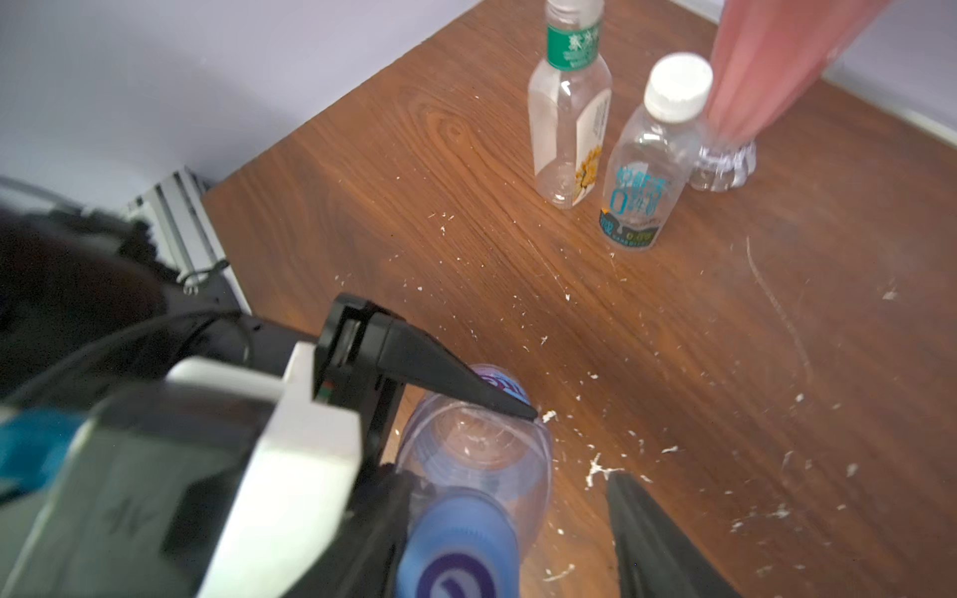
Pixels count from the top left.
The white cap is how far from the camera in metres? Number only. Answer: 0.231
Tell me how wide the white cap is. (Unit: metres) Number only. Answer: 0.041
